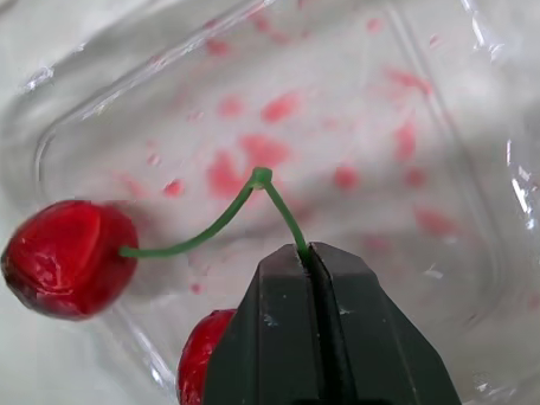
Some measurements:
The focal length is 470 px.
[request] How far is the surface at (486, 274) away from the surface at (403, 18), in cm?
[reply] 6.6 cm
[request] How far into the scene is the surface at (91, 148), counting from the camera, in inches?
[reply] 4.7 in
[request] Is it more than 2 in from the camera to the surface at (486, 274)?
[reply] yes
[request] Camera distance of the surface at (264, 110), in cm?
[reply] 11.3 cm
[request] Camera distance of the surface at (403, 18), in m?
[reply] 0.105 m
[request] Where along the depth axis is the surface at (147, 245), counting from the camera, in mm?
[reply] 126 mm
